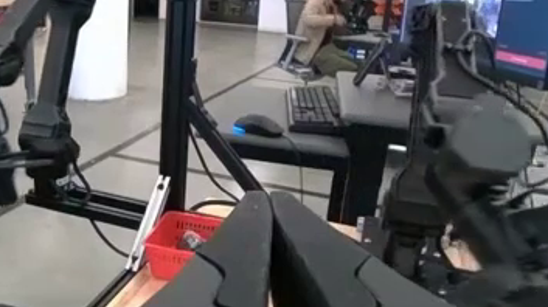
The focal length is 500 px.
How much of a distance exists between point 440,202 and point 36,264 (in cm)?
200.1

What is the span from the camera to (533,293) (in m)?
0.428

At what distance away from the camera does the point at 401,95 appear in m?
1.423

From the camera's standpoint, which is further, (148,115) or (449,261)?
(148,115)

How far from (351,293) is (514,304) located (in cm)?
40.8

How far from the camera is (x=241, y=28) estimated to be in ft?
18.655

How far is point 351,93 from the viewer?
137.9 centimetres

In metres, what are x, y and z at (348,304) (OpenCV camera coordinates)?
(0.009, 0.018, 0.064)

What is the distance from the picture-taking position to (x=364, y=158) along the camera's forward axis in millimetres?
1163

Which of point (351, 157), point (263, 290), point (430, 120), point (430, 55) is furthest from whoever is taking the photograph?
point (351, 157)

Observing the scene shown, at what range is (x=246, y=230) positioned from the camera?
0.085 meters

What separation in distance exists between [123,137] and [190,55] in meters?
3.151

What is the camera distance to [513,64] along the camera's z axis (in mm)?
998

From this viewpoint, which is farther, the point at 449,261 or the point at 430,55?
the point at 449,261

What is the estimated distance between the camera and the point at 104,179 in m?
3.005

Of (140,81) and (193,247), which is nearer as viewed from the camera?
(193,247)

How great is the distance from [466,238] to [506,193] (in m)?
0.054

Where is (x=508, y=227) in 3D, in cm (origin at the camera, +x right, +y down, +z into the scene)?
(20.3, 6.4, 46.8)

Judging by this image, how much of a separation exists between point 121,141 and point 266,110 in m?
2.541

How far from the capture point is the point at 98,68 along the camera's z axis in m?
4.328

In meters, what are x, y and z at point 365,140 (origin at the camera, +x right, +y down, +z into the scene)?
(0.200, -0.031, 1.151)

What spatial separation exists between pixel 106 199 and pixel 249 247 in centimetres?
86.0

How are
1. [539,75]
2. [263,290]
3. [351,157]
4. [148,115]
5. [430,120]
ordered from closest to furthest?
[263,290]
[430,120]
[539,75]
[351,157]
[148,115]
